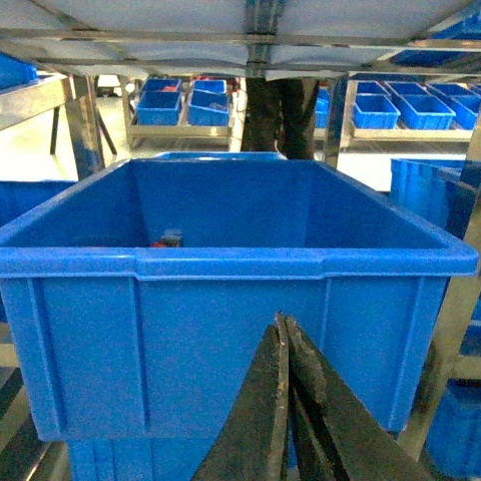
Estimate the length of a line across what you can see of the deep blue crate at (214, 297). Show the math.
True size ≈ 30.9 cm
Opposite edges: (4, 301), (440, 294)
Size in the image = √((440 − 4)² + (301 − 294)²) = 436 px
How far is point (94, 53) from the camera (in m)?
0.70
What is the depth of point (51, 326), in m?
0.28
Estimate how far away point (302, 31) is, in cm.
52.3
